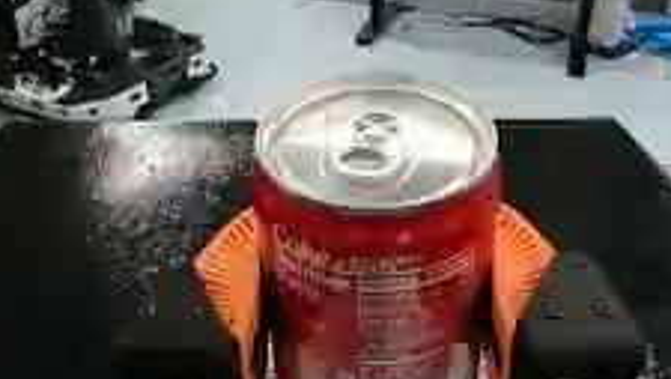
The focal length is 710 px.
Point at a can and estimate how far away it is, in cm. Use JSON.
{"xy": [380, 171], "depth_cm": 16.0}
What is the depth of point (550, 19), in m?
3.303
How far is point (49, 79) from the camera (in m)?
2.158
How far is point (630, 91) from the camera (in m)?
2.796
